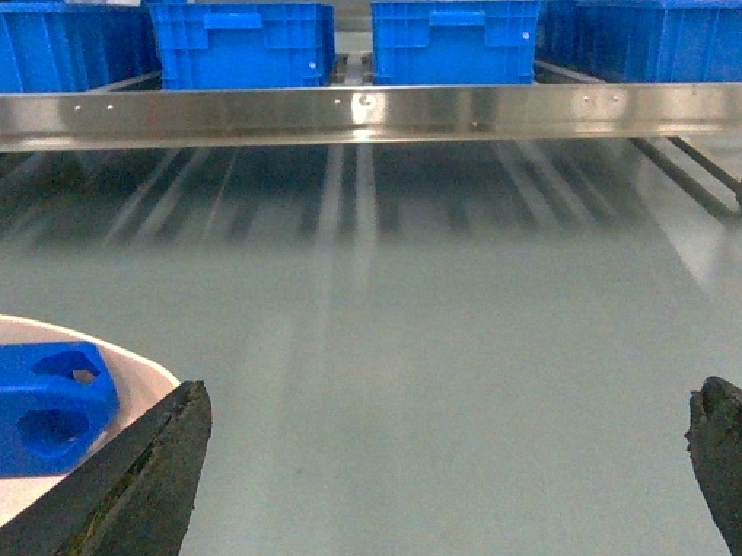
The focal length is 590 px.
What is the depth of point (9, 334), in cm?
27.3
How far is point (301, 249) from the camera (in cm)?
130.0
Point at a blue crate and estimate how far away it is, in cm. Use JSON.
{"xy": [427, 41], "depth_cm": 109.8}
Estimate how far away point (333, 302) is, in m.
1.124
